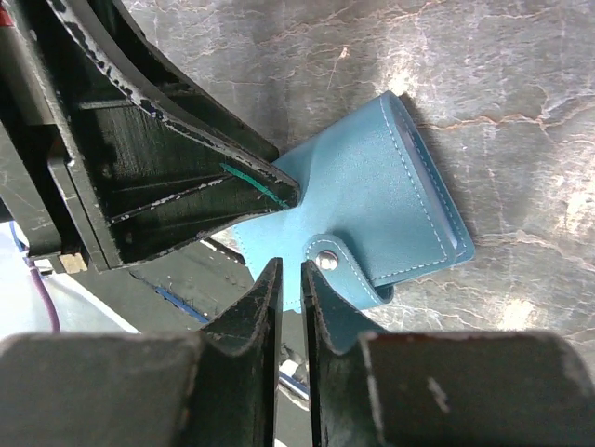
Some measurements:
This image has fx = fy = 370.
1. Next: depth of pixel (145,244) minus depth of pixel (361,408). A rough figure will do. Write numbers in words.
eleven centimetres
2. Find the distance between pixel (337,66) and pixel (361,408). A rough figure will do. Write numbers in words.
sixteen centimetres
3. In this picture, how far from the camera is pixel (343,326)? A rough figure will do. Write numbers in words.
eight centimetres
